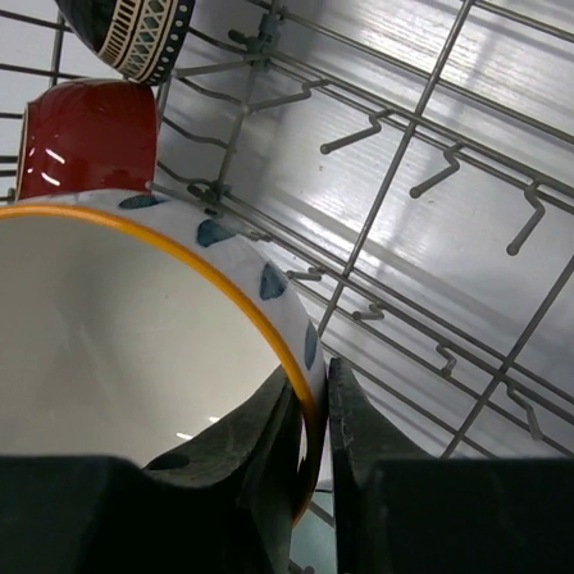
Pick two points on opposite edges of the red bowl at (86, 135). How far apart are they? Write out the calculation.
True span ≈ 7.5 cm
Opposite edges: (21, 140), (156, 133)
Apparent span = √((156 - 21)² + (140 - 133)²) = 135 px
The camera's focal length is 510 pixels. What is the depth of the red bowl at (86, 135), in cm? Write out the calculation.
Depth = focal length · true span / apparent span = 510 · 7.5 / 135 = 28.3 cm
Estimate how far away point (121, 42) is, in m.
0.255
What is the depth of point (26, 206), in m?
0.105
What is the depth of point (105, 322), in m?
0.164
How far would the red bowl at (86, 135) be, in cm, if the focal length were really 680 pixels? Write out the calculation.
Depth = focal length · true span / apparent span = 680 · 7.5 / 135 = 37.8 cm
